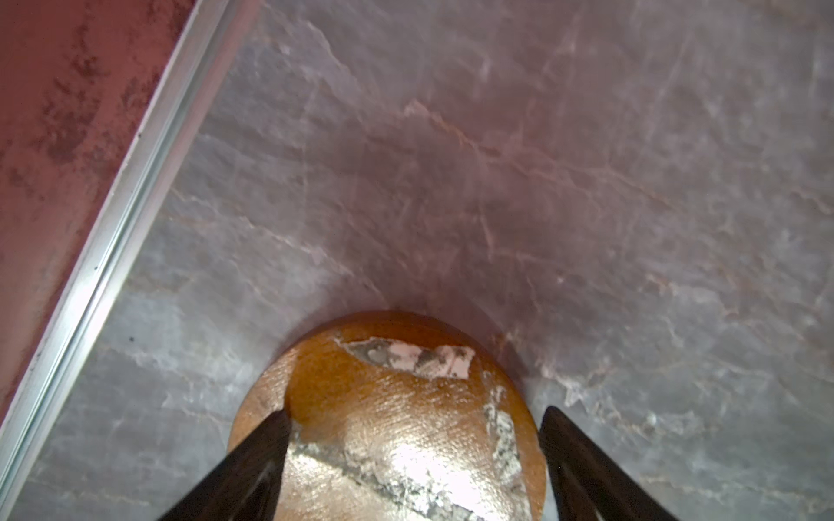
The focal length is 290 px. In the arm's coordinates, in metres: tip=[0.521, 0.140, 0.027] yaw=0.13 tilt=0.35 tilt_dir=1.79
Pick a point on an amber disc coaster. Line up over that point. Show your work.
Amber disc coaster: at (397, 429)
Going straight down, the gripper lands at: (411, 427)
Offset right in the image ≈ -0.004 m
Offset up in the image ≈ 0.001 m
Image right, in the arm's axes = (cos(yaw), sin(yaw)) = (cos(0.13), sin(0.13)) = (0.992, 0.130)
Image up, in the arm's axes = (-sin(yaw), cos(yaw)) = (-0.130, 0.992)
Move = offset right * image right + offset up * image up = -0.004 * (0.992, 0.130) + 0.001 * (-0.130, 0.992) = (-0.004, 0.000) m
Target = tip + move = (0.521, 0.140) + (-0.004, 0.000) = (0.517, 0.140) m
Length of the move = sqrt((-0.004)^2 + 0.000^2) = 0.004 m
Lined up to begin with (within 0.02 m)? 0.004 < 0.02, so yes
